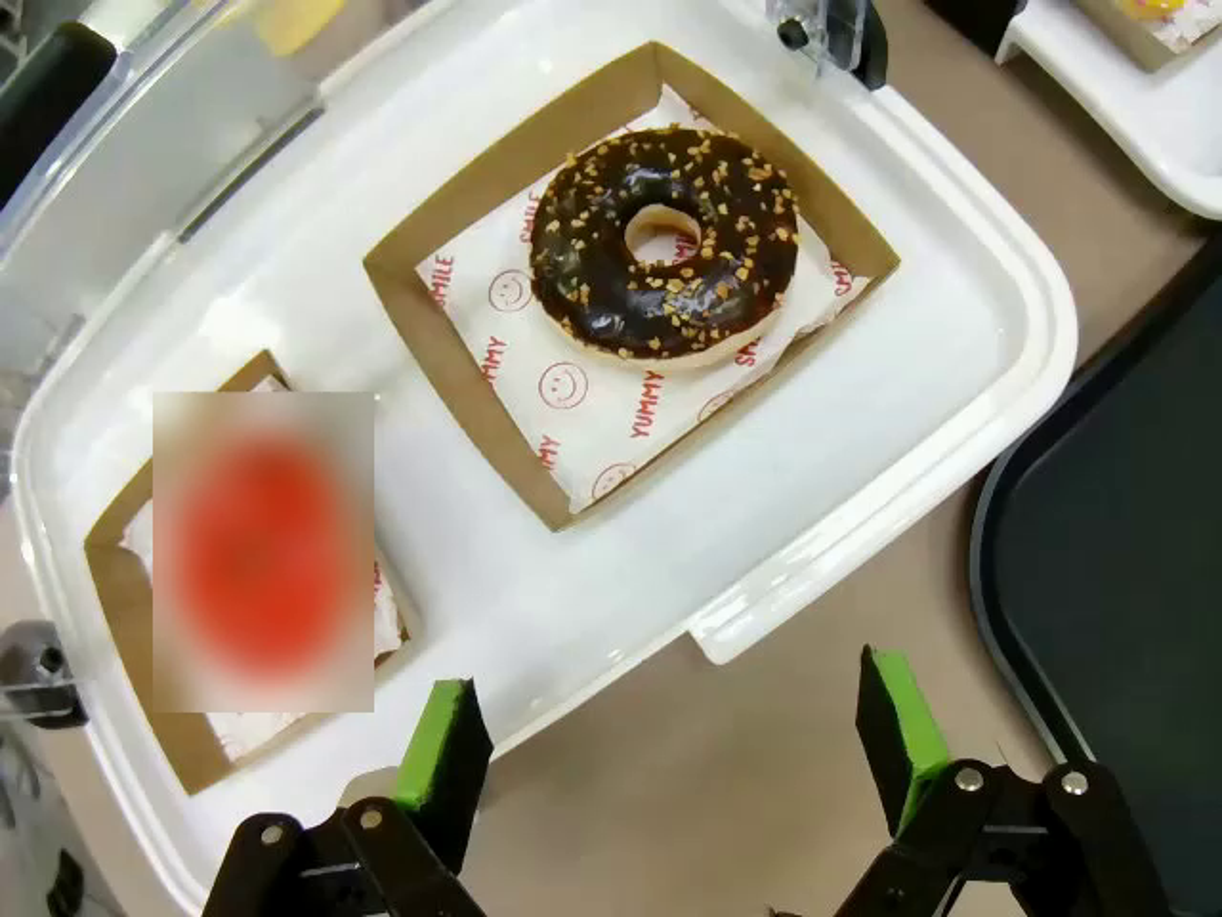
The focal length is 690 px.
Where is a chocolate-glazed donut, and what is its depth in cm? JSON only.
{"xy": [659, 316], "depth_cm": 21.1}
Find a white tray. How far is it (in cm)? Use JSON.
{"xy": [948, 363], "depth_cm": 22.1}
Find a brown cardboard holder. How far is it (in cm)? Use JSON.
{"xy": [621, 90], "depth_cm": 24.0}
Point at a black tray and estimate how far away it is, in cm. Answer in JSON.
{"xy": [1096, 530], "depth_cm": 20.9}
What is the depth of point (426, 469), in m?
0.259
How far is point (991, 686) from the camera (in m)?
0.212
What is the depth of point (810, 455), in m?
0.229
